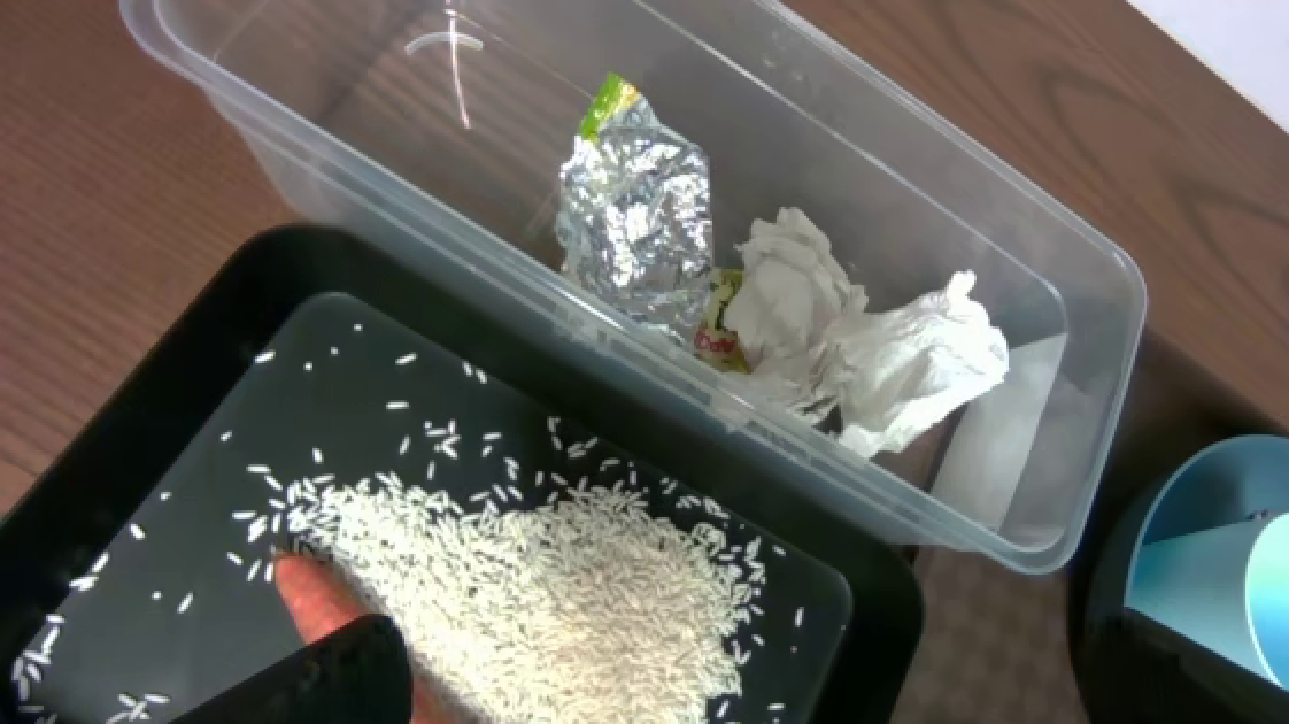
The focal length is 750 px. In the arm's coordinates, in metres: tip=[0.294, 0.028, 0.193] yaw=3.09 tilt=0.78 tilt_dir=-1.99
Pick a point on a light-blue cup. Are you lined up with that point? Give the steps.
Light-blue cup: at (1244, 566)
Spot straight below the gripper: (555, 607)
Gap right in the image ≈ 0.241 m
Gap up in the image ≈ 0.017 m
Image right, in the arm's axes = (cos(yaw), sin(yaw)) = (cos(3.09), sin(3.09)) = (-0.999, 0.052)
Image up, in the arm's axes = (-sin(yaw), cos(yaw)) = (-0.052, -0.999)
Move = gap right × image right + gap up × image up = 0.241 × (-0.999, 0.052) + 0.017 × (-0.052, -0.999) = (-0.242, -0.004) m
New position = tip + move = (0.294, 0.028) + (-0.242, -0.004) = (0.052, 0.024) m
Distance to move = √((-0.242)² + (-0.004)²) = 0.242 m
Lined up (within 0.02 m)? 0.242 ≥ 0.02, so no
